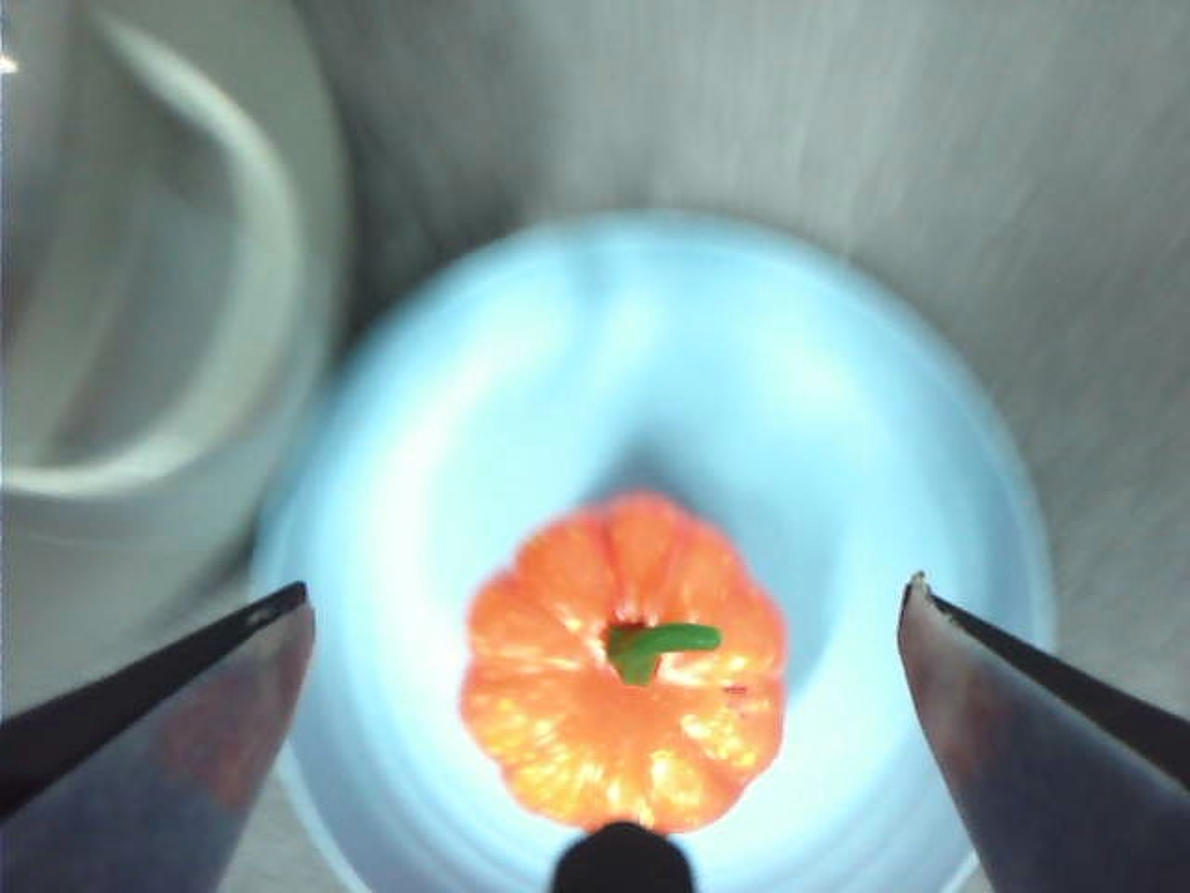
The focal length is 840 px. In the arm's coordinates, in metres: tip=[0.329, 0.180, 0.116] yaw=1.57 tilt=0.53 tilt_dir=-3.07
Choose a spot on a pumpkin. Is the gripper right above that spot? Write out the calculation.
Pumpkin: pixel (625, 689)
Spot straight below the gripper: (616, 597)
Error right in the picture ≈ 0.002 m
Error up in the picture ≈ -0.019 m
Picture right, in the arm's axes = (cos(yaw), sin(yaw)) = (cos(1.57), sin(1.57)) = (0.001, 1.000)
Picture up, in the arm's axes = (-sin(yaw), cos(yaw)) = (-1.000, 0.001)
Move = error right · picture right + error up · picture up = 0.002 · (0.001, 1.000) + (-0.019) · (-1.000, 0.001) = (0.019, 0.002) m
Goal = tip + move = (0.329, 0.180) + (0.019, 0.002) = (0.348, 0.182) m
Length of the move = √(0.019² + 0.002²) = 0.019 m
Lined up (within 0.02 m)? 0.019 < 0.02, so yes
